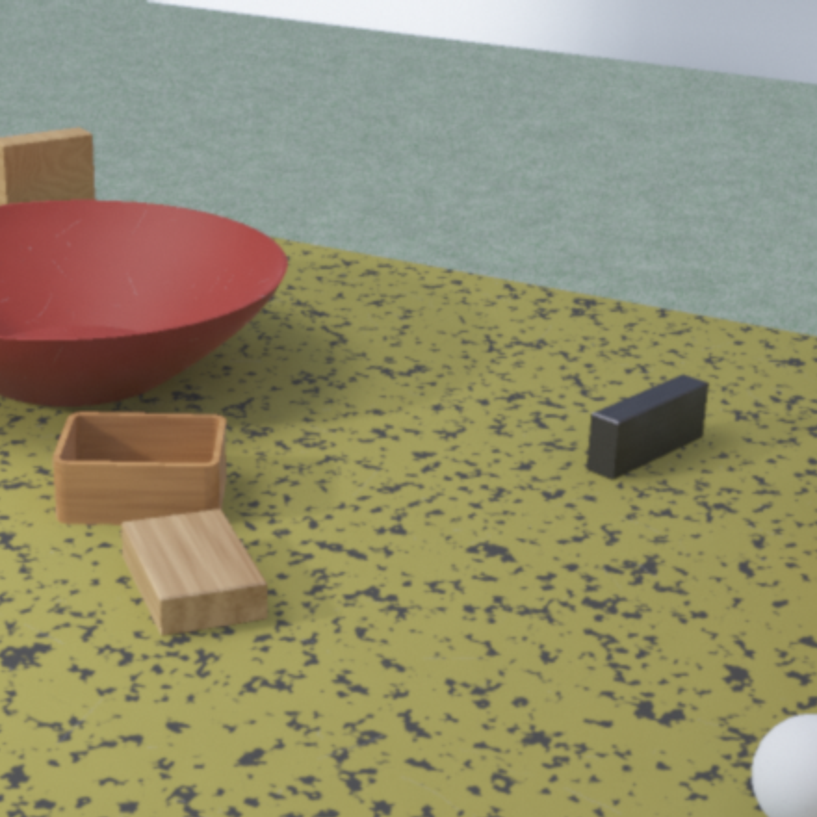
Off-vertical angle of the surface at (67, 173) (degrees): 0
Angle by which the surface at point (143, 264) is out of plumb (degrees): 47
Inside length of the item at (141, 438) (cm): 6.6
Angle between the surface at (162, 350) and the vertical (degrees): 40
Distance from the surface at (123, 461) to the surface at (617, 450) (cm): 22.7
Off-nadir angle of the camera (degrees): 67
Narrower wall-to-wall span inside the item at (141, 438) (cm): 5.0
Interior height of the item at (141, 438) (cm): 2.6
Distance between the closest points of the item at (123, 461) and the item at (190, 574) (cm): 1.7
